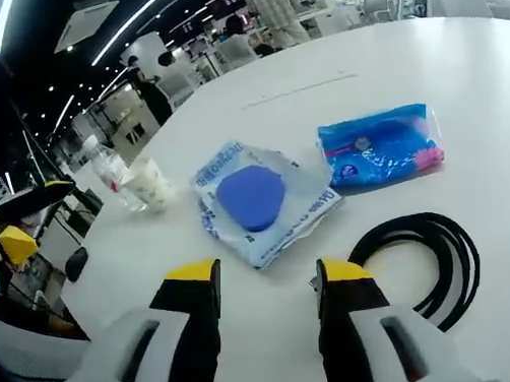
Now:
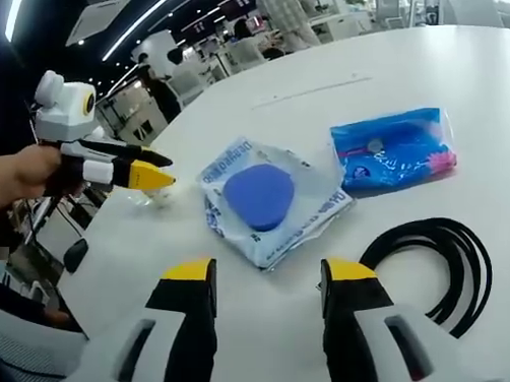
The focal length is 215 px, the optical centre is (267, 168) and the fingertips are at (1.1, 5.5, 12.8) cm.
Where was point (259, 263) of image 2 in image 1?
[254, 263]
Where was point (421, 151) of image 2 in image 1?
[408, 148]
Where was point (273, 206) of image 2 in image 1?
[265, 207]
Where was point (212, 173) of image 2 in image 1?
[205, 176]
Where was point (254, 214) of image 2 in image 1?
[247, 216]
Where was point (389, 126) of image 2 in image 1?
[376, 124]
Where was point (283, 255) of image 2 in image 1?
[276, 254]
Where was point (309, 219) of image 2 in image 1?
[300, 219]
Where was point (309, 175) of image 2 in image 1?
[298, 175]
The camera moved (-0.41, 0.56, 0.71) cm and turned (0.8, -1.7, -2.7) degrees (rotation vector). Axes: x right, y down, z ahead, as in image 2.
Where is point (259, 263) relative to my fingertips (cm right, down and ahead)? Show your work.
In image 1: (254, 263)
Lens distortion: small
With the camera's turn undone = (254, 263) rotated by (-0.8, 1.7, 2.7) degrees = (256, 266)
Disparity in x = 256 - 259 = -3 px, too small to triangulate
Depth: about 17.4 cm
Right of the camera: about -0.7 cm
Down from the camera: about 8.2 cm
Offset = (right, down, depth) - fingertips = (-0.7, 8.2, 17.4) - (1.1, 5.5, 12.8) = (-1.8, 2.7, 4.6) cm
Between the fingers? no
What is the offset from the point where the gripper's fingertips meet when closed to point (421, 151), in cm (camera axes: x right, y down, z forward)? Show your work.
In image 1: (408, 148)
Lens distortion: too large to triangulate
Depth: about 17.9 cm
Right of the camera: about 15.8 cm
Down from the camera: about -1.7 cm
Offset = (right, down, depth) - fingertips = (15.8, -1.7, 17.9) - (1.1, 5.5, 12.8) = (14.7, -7.2, 5.1) cm
Between the fingers? no
